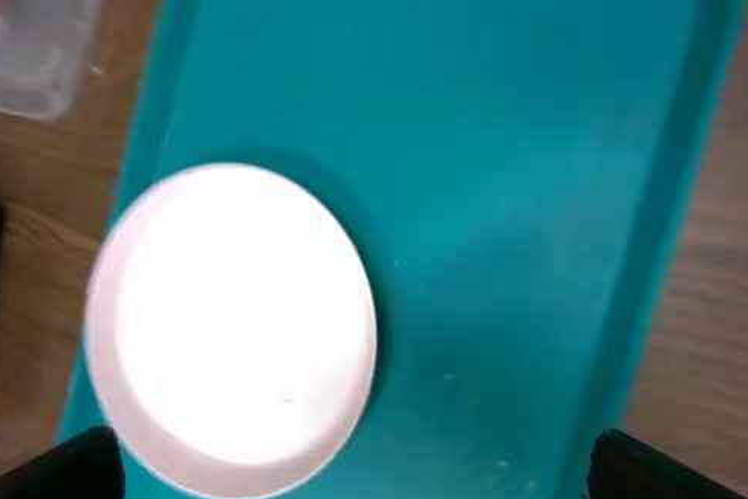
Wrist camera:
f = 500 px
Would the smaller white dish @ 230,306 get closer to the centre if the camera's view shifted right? no
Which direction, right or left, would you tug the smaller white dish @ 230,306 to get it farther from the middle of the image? left
